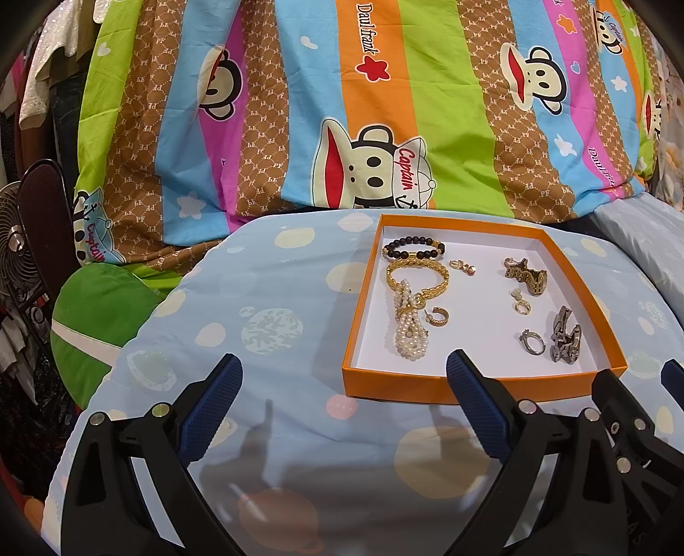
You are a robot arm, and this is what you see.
Report the depth value at point (502, 126). In centimeters, please.
37.1 cm

From the camera's point of view, is point (121, 303) or point (526, 335) farther away?
point (121, 303)

Camera distance of point (171, 167) (centimeters)?
38.4 cm

Point (171, 301) and point (475, 69): which of them is farther from the lens?
point (475, 69)

Based on this photo, what's the distance between point (171, 301) and point (526, 335) (centimeters)?
33.9 cm

Find the real distance, not the image one, between point (358, 76) and point (121, 303). In centimeters, please.
57.3 cm

